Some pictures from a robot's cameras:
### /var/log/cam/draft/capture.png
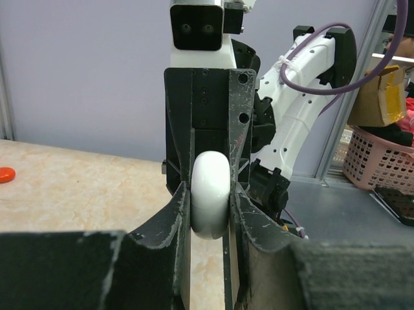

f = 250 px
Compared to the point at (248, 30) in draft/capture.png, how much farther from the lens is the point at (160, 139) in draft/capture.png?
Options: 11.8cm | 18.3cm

11.8cm

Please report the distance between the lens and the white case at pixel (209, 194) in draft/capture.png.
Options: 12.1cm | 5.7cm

12.1cm

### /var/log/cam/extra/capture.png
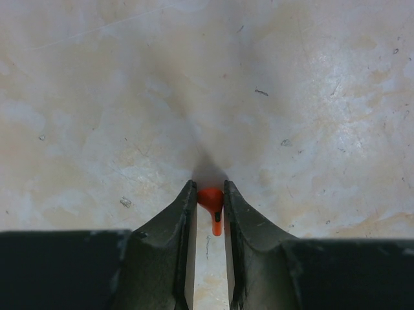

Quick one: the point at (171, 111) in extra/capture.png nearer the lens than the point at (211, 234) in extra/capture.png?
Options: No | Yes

Yes

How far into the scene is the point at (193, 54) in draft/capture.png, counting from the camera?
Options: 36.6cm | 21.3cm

21.3cm

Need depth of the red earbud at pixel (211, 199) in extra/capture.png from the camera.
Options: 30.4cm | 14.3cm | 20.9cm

14.3cm

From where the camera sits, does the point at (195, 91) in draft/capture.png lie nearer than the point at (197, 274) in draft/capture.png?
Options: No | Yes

Yes

